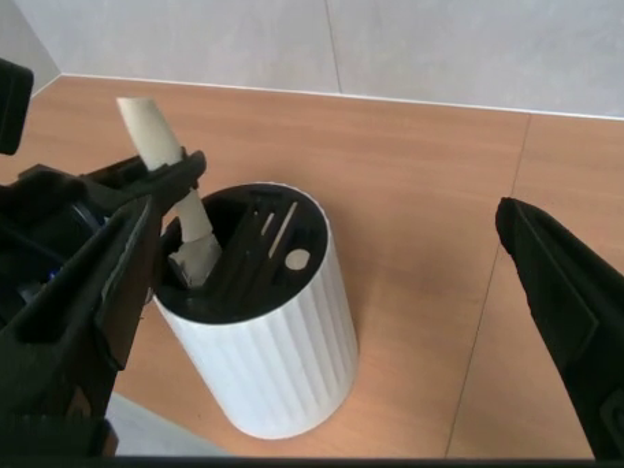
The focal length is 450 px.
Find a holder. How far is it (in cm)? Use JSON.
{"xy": [260, 333], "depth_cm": 32.6}
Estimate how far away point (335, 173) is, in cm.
70.1
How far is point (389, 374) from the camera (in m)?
0.470
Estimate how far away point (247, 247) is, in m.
0.356
